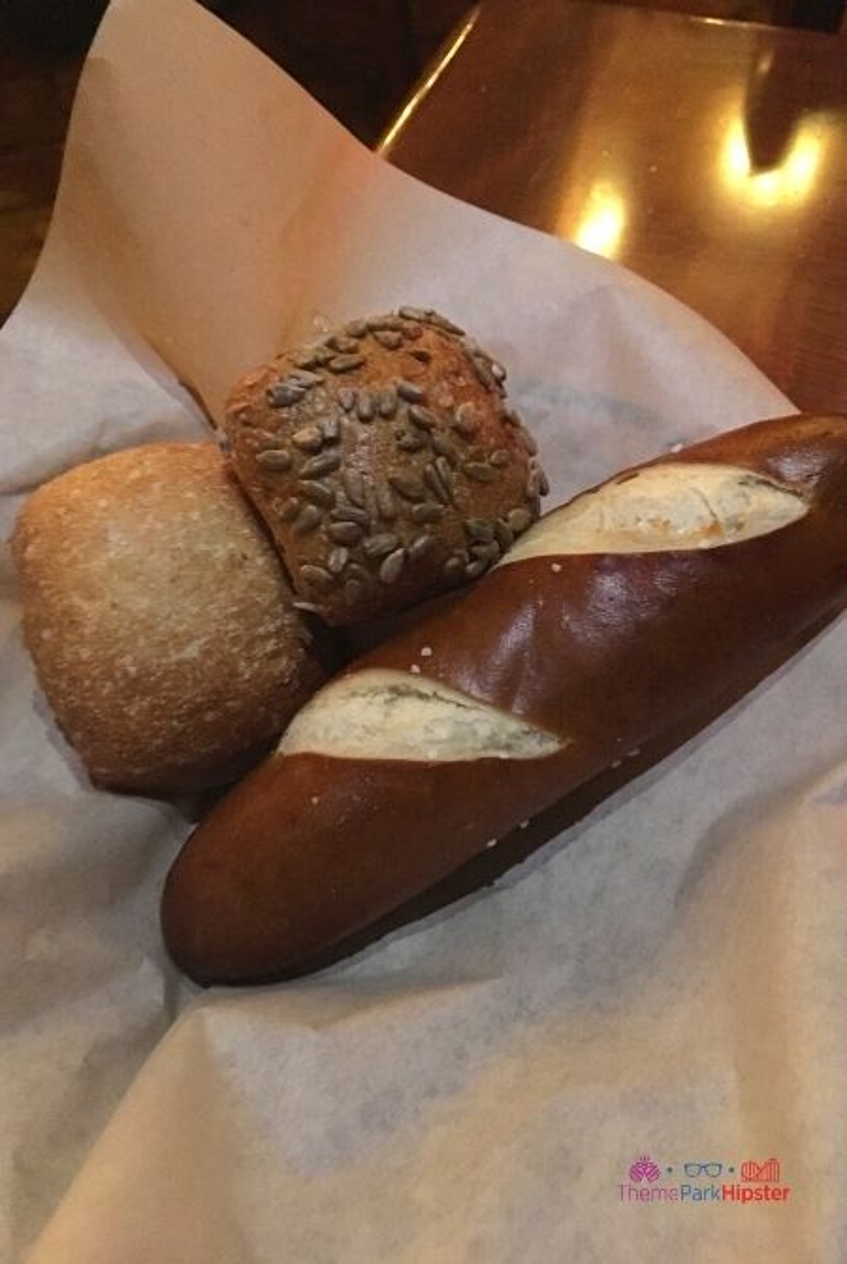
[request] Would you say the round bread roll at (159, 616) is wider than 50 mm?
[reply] yes
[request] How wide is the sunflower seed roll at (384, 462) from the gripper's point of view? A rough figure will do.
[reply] 61 mm
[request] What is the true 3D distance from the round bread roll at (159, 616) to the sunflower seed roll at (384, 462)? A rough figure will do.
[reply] 57 mm
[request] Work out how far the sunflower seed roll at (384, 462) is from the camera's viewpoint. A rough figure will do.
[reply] 365 mm
